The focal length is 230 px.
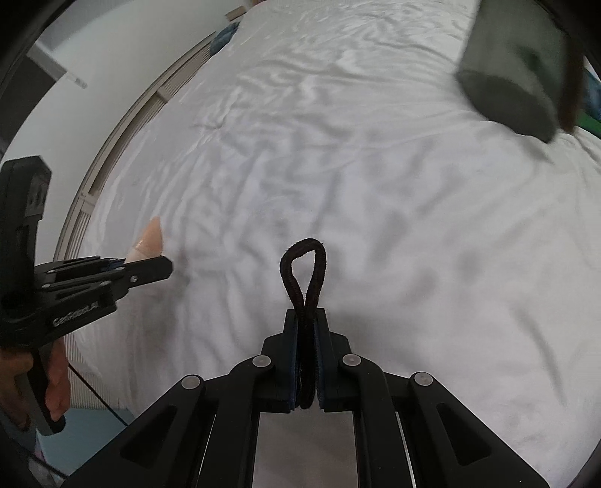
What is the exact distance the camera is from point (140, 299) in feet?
0.896

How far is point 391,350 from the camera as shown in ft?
0.480

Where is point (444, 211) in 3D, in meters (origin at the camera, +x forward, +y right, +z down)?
(0.157, 0.109, -0.034)

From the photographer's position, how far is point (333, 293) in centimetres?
17.7

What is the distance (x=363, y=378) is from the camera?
2.61 inches

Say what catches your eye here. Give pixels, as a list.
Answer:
- dark hair tie (304, 270)

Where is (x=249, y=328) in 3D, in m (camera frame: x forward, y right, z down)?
(0.194, -0.048, 0.064)

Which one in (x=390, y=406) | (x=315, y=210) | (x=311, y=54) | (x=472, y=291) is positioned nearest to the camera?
(x=390, y=406)

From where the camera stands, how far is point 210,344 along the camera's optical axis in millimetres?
203

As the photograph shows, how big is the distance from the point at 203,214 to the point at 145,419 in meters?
0.258

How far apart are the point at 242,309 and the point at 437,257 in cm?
16.9

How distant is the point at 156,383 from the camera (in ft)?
0.712

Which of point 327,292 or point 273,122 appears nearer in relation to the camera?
point 327,292

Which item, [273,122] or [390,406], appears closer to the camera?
[390,406]

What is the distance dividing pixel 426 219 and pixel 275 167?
16.6 cm

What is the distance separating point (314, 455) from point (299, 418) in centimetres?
3.6

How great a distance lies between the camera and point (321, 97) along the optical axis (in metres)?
0.253

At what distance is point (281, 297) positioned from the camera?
0.634 ft
